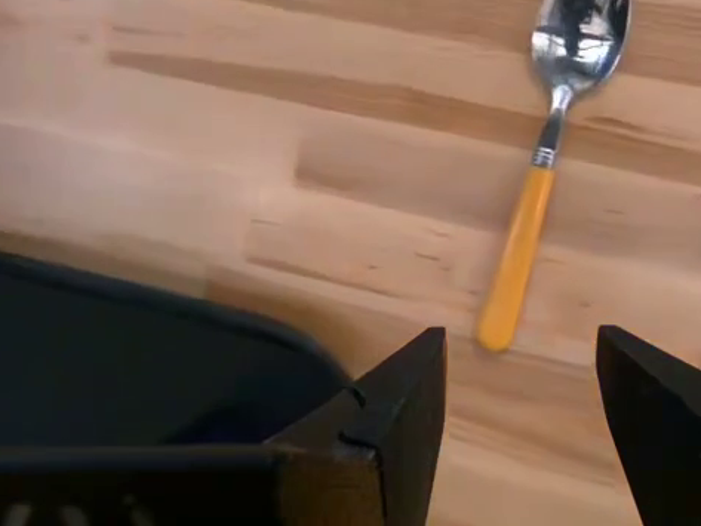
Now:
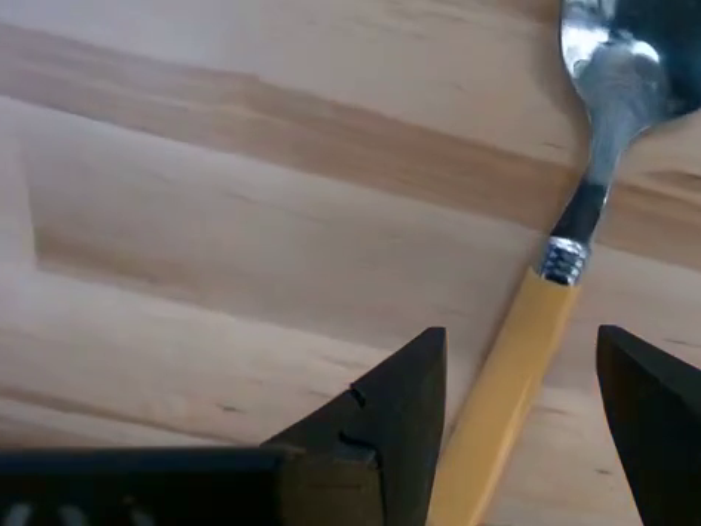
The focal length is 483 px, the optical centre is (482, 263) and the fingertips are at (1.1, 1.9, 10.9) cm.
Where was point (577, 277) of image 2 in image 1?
[551, 165]
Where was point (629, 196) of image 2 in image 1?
[577, 130]
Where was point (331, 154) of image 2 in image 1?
[441, 120]
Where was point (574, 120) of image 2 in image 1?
[542, 93]
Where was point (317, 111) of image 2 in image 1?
[438, 101]
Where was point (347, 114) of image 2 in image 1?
[449, 101]
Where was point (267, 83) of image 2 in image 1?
[415, 90]
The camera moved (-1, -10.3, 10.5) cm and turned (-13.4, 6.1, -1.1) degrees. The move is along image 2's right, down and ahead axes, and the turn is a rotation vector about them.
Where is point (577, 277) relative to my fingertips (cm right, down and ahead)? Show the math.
In image 1: (551, 165)
Lens distortion: small
Without the rotation = (551, 165) rotated by (13.4, -6.1, 1.1) degrees = (505, 42)
Shift in y = 42 − 277 = -235 px
Pixels from centre = 42 − 263 = -221 px
Depth = (focal length × move down − pixels from centre × move ahead) ÷ shift = (483 × (-10.3) − (-221) × 10.5) ÷ (-235) = (-4974.9 − (-2320.5)) ÷ (-235) = -2654.4 ÷ (-235) = 11.3 cm
Right of the camera = (x − centre x) × depth ÷ focal length = (577 − 482) × 11.3 ÷ 483 = 2.2 cm
Down from the camera = (y − centre y) × depth ÷ focal length = (277 − 263) × 11.3 ÷ 483 = 0.3 cm
From the fingertips = (right, down, depth) − fingertips = (2.2, 0.3, 11.3) − (1.1, 1.9, 10.9) = (1.1, -1.6, 0.4) cm
Is that point where the fingertips would close? maybe
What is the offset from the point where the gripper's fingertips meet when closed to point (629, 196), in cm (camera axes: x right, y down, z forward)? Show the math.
In image 1: (577, 130)
Lens distortion: small
Without the rotation = (577, 130) rotated by (13.4, -6.1, 1.1) degrees = (535, 3)
Shift in y = 3 − 196 = -193 px
Pixels from centre = 3 − 263 = -260 px
Depth = (focal length × move down − pixels from centre × move ahead) ÷ shift = (483 × (-10.3) − (-260) × 10.5) ÷ (-193) = (-4974.9 − (-2730)) ÷ (-193) = -2244.9 ÷ (-193) = 11.6 cm
Right of the camera = (x − centre x) × depth ÷ focal length = (629 − 482) × 11.6 ÷ 483 = 3.5 cm
Down from the camera = (y − centre y) × depth ÷ focal length = (196 − 263) × 11.6 ÷ 483 = -1.6 cm
From the fingertips = (right, down, depth) − fingertips = (3.5, -1.6, 11.6) − (1.1, 1.9, 10.9) = (2.4, -3.5, 0.7) cm
Is that point where the fingertips would close? no
